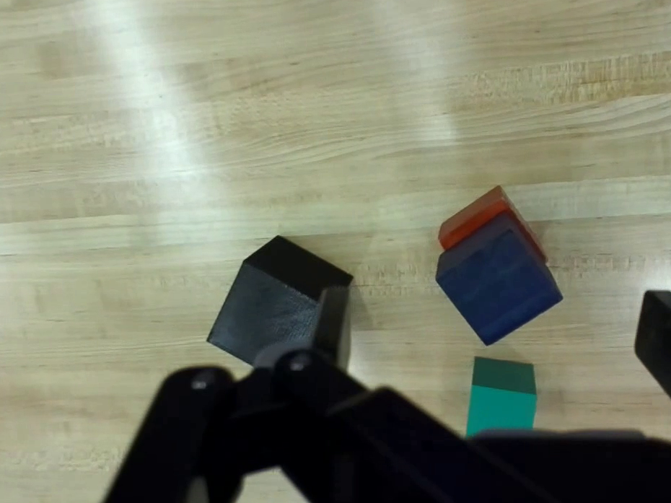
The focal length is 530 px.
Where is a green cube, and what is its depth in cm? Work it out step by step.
Position in the image: (502, 402)
Endpoints: (471, 396), (535, 403)
Size in the image = √((535 − 471)² + (403 − 396)²) = 64 px
Real size ≈ 4.4 cm
Distance = focal length × real size ÷ size in the image = 530 × 4.4 ÷ 64 = 36.4 cm
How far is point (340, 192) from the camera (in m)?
0.39
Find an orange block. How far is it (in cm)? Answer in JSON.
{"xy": [493, 203], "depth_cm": 33.2}
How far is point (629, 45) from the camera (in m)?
0.34
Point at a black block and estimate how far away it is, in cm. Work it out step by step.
Position in the image: (268, 313)
Endpoints: (247, 362), (308, 251)
Size in the image = √((308 − 247)² + (362 − 251)²) = 127 px
Real size ≈ 9.0 cm
Distance = focal length × real size ÷ size in the image = 530 × 9.0 ÷ 127 = 37.6 cm
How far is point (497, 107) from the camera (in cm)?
35.8
